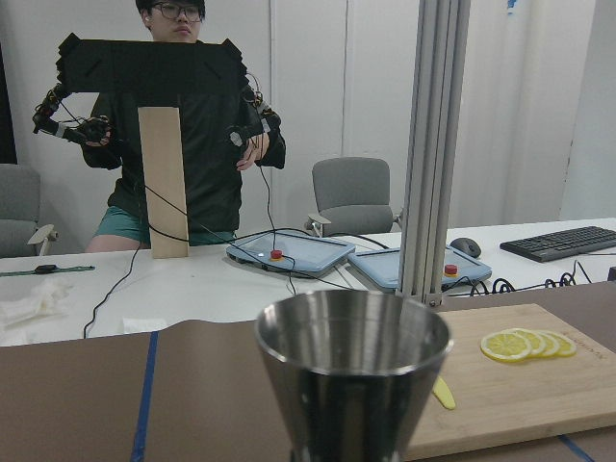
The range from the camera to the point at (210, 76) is 44in.
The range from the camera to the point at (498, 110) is 98in.
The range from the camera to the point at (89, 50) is 41in.
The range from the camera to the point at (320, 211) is 90in.
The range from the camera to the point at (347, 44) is 97in.
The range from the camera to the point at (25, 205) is 78in.
